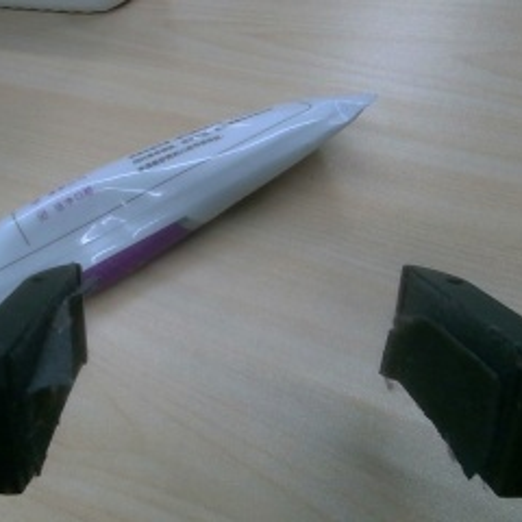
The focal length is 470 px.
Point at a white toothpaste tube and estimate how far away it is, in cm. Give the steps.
Pixel: (107, 220)
Edges: (62, 188), (110, 284)
Apparent size = √((110 - 62)² + (284 - 188)²) = 107 px
Actual size ≈ 3.5 cm
Depth = focal length × actual size / apparent size = 470 × 3.5 / 107 = 15.4 cm
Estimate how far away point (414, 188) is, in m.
0.17
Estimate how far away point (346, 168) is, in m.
0.17
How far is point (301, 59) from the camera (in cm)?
21.3
